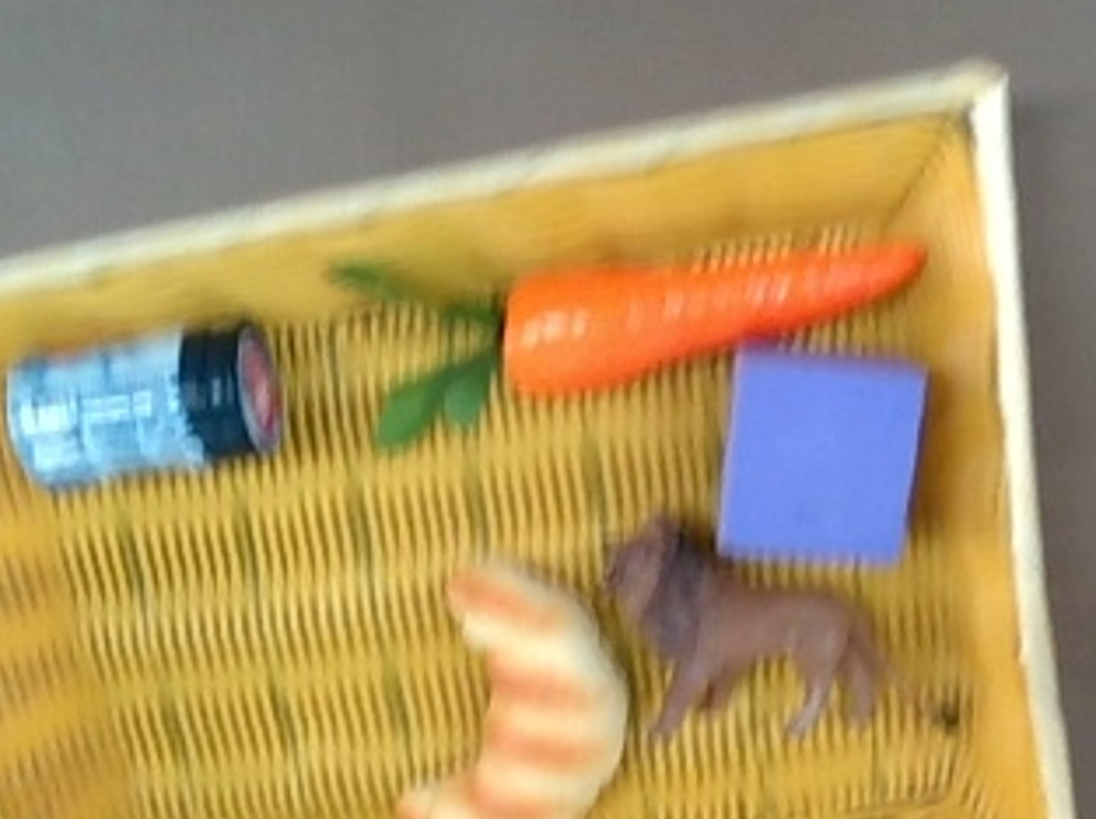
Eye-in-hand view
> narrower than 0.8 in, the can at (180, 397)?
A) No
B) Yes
A
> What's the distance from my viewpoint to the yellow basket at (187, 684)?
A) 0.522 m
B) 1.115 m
A
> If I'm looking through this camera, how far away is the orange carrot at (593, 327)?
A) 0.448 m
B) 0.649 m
A
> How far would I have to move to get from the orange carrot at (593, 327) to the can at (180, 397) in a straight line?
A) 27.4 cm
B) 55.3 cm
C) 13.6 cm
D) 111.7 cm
C
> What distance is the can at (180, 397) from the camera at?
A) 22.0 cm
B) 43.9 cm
B
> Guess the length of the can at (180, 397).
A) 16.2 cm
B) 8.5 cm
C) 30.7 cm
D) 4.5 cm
B
